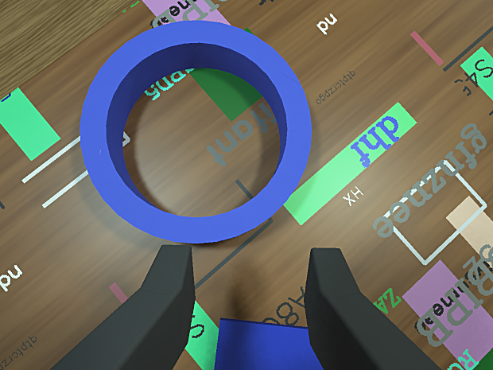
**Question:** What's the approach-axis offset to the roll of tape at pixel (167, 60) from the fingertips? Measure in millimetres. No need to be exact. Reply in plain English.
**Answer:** 95 mm ahead.

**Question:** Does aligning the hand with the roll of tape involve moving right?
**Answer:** No.

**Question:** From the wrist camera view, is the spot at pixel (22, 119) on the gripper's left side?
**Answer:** Yes.

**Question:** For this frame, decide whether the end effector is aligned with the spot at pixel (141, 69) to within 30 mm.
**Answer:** No.

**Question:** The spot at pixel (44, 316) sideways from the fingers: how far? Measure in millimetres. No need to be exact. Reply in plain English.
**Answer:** Around 92 mm left.

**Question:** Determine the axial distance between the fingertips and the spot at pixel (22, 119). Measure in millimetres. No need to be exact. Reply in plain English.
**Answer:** About 87 mm.

